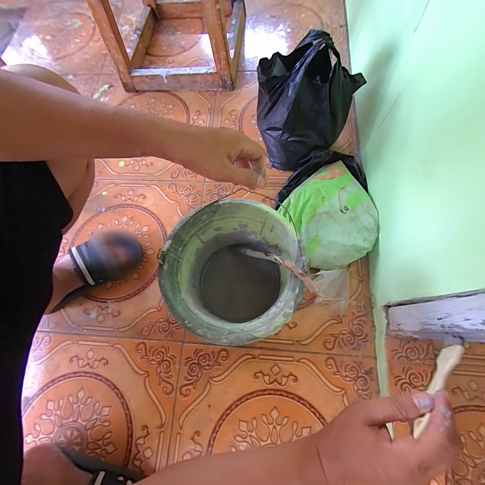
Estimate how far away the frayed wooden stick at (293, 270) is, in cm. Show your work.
Edge pixels: (242, 250), (344, 300)
Actual size ≈ 20.0 cm
Apparent size = √((344 - 242)² + (300 - 250)²) = 114 px
Focal length ≈ 250 px
Distance from the camera = focal length · actual size / apparent size = 250 · 20.0 / 114 = 43.9 cm
